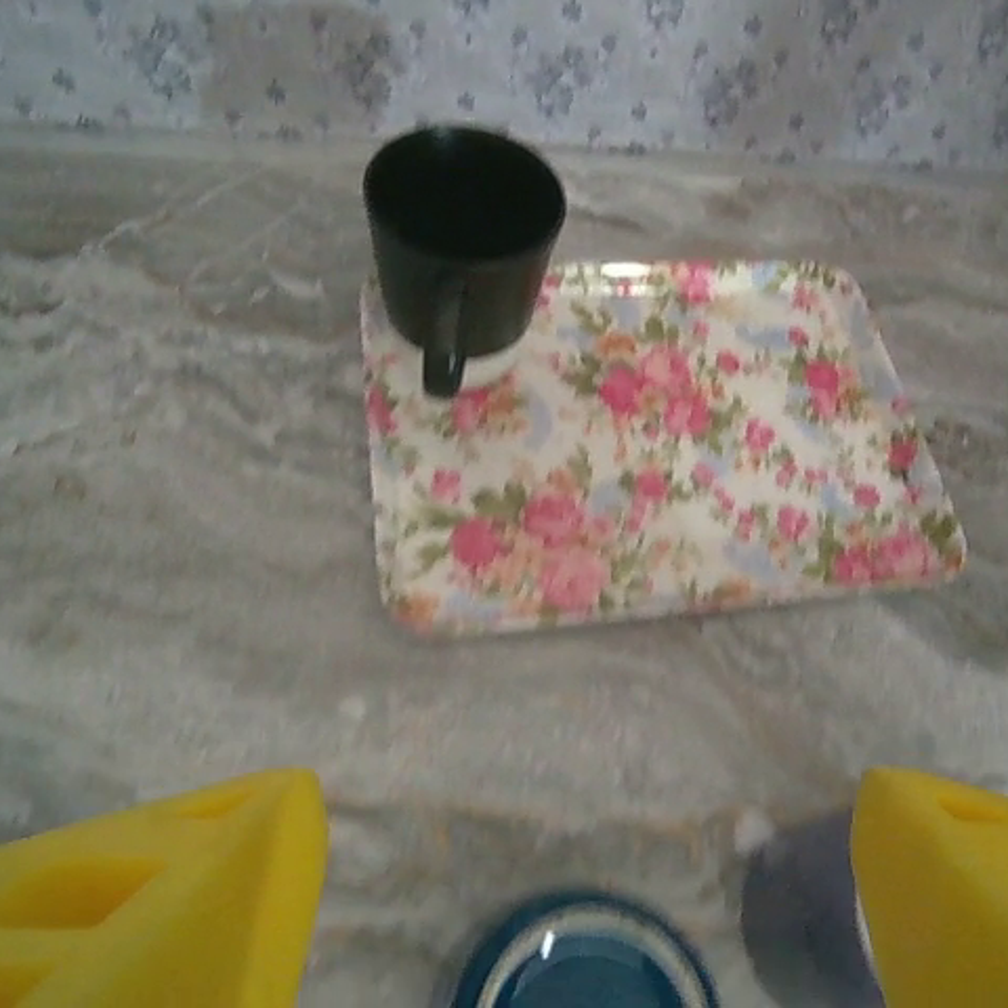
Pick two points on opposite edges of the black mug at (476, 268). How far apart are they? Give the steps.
Physical size ≈ 10.4 cm
Edges: (451, 127), (492, 354)
Apparent size = √((492 − 451)² + (354 − 127)²) = 231 px
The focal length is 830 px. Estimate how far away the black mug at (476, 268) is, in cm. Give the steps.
Distance from the camera = focal length × physical size / apparent size = 830 × 10.4 / 231 = 37.4 cm
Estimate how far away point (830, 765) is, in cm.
37.2
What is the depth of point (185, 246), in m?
0.447
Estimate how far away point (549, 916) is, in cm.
24.5
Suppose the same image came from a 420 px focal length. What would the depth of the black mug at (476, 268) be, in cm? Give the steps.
Distance from the camera = focal length × physical size / apparent size = 420 × 10.4 / 231 = 18.9 cm
